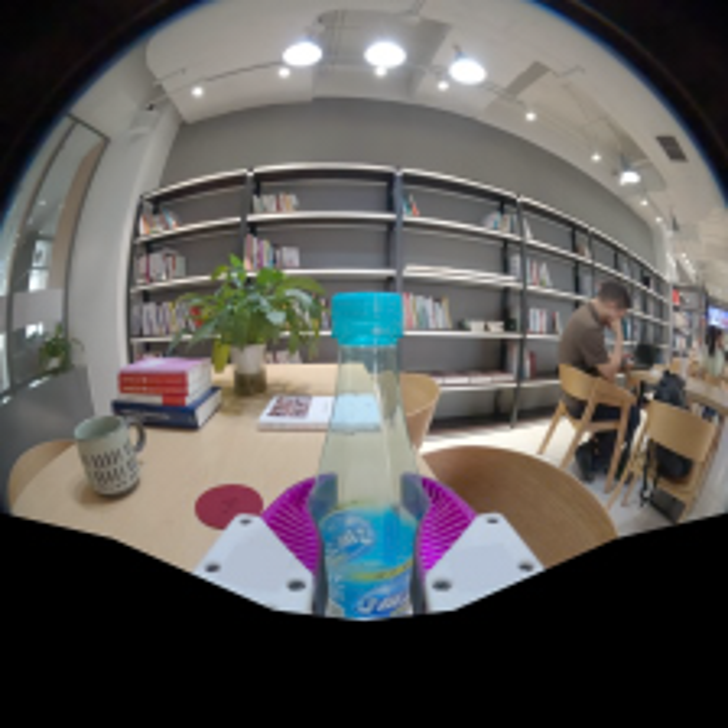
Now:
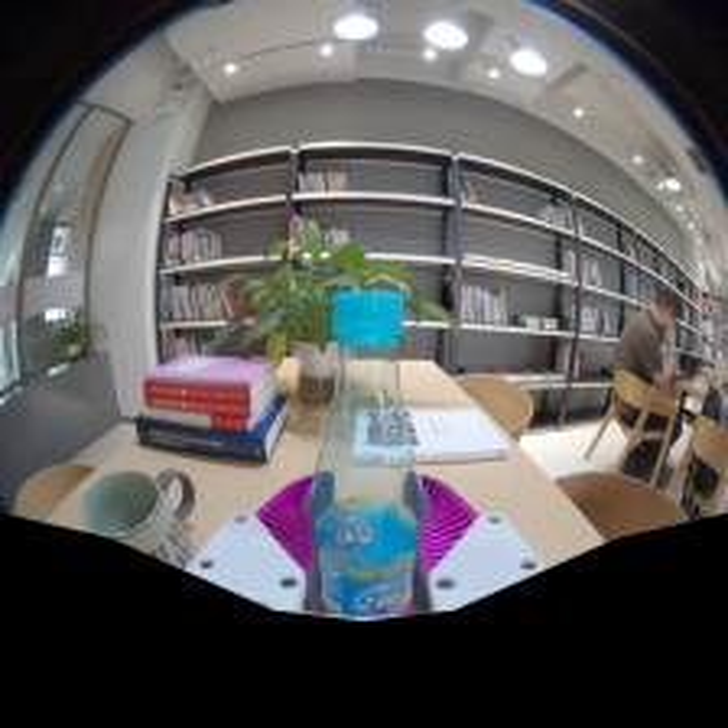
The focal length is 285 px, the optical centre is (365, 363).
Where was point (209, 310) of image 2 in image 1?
[174, 325]
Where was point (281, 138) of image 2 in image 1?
[241, 160]
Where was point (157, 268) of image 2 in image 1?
[128, 285]
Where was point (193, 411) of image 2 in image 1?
[151, 393]
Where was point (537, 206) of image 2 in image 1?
[483, 214]
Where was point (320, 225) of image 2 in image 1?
[271, 245]
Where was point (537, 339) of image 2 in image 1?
[484, 342]
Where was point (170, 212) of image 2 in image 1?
[140, 233]
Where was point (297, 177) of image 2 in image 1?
[252, 199]
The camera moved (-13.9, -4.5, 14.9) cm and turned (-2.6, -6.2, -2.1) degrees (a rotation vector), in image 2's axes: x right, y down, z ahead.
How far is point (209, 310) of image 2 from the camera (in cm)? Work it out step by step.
Same point in image 1: (174, 325)
Lens distortion: too large to triangulate
Depth by eye ≈ 181.6 cm
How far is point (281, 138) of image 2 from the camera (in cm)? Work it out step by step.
Same point in image 1: (241, 160)
Lens distortion: too large to triangulate
Depth by eye ≈ 168.0 cm
